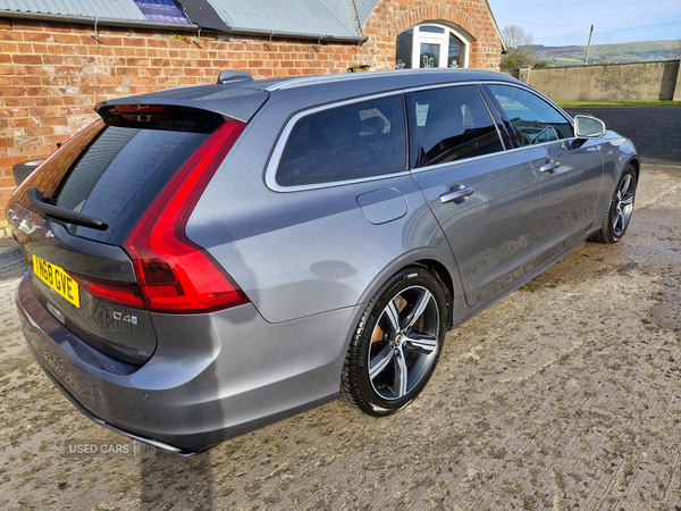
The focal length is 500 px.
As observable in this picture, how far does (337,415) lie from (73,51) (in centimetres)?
560

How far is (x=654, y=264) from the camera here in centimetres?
440

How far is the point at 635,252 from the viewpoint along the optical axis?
185 inches

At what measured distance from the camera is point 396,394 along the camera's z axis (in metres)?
2.58

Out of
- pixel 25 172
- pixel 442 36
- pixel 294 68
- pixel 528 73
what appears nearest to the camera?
pixel 25 172

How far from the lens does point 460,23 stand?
1070 cm

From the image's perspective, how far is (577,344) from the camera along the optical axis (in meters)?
3.15

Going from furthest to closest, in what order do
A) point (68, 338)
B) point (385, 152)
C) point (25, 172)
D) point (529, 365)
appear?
point (25, 172)
point (529, 365)
point (385, 152)
point (68, 338)

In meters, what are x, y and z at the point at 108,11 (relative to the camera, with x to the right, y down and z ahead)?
(-2.83, -2.96, 6.11)

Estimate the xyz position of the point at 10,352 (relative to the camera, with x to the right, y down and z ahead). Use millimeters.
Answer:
(-2181, 642, 3316)

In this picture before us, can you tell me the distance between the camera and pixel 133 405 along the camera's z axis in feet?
6.08

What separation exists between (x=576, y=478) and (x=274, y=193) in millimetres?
1740

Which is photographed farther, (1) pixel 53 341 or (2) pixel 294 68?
(2) pixel 294 68

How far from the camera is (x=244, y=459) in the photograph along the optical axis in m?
2.34

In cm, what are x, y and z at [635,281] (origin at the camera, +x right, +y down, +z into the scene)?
(238, 21, 406)

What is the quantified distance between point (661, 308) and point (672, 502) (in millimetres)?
1964

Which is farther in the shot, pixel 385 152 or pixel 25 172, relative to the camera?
pixel 25 172

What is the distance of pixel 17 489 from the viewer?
7.16 ft

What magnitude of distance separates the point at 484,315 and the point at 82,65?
552 centimetres

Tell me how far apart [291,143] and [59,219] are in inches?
39.2

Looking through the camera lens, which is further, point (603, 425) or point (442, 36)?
point (442, 36)

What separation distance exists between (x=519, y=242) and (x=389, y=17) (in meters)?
7.49

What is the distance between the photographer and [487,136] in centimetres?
309
